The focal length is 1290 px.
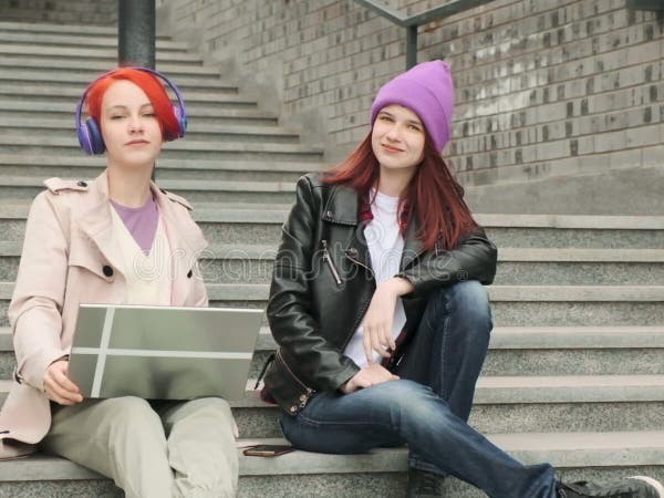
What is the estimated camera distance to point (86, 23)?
1140 centimetres

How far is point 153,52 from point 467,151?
78.4 inches

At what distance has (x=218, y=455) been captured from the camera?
249cm

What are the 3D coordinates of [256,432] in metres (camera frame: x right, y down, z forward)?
(-0.19, 0.45, 3.17)

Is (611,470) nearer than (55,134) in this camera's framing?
Yes

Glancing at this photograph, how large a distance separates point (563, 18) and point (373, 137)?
2.70 m

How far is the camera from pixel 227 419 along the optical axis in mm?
2636

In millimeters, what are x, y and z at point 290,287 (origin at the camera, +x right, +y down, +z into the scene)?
(-92, 85, 2870)

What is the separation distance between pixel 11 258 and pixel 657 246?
7.45ft

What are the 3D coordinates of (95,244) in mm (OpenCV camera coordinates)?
(-497, -10, 2706)

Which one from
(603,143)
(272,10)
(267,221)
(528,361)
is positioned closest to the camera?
(528,361)

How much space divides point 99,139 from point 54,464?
70 cm

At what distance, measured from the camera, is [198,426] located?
2.56m

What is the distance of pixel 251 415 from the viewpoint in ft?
10.3

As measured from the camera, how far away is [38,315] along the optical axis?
2.60 m

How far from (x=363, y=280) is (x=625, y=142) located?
7.96ft

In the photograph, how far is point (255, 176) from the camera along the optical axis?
633cm

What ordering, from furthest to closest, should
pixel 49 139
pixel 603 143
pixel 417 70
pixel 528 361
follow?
pixel 49 139 > pixel 603 143 > pixel 528 361 > pixel 417 70

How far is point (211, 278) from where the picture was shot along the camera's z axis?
3.87 m

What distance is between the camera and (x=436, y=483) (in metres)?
2.79

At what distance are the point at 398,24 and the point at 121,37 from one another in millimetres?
1534

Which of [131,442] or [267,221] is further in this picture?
[267,221]

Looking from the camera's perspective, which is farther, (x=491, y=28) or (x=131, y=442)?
(x=491, y=28)
